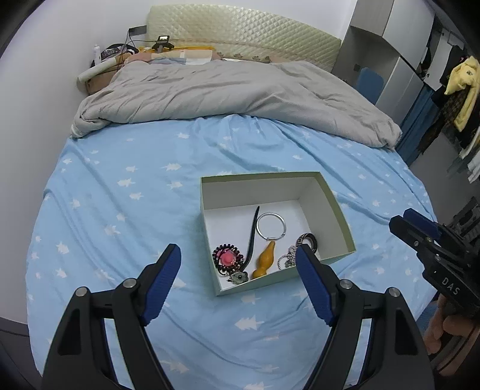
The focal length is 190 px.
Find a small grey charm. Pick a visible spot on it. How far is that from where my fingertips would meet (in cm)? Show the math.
Where the fingertips would meet: pixel (237, 245), depth ≈ 13.1 cm
Small grey charm: pixel (238, 277), depth ≈ 30.3 cm
Forward = object depth - fingertip depth = 30.3 - 13.1 = 17.2 cm
Right of the fingertips ≈ 0.3 cm
Down from the fingertips ≈ 10.4 cm
Distance = sqrt(forward^2 + right^2 + down^2) = sqrt(17.2^2 + 0.3^2 + 10.4^2) = 20.1 cm
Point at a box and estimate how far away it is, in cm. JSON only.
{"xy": [207, 195], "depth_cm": 32.9}
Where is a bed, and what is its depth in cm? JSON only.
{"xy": [120, 210], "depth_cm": 33.6}
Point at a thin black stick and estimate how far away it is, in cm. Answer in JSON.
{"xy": [252, 234], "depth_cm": 36.0}
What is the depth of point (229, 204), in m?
0.377
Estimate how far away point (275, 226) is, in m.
0.383
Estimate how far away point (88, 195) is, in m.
0.336
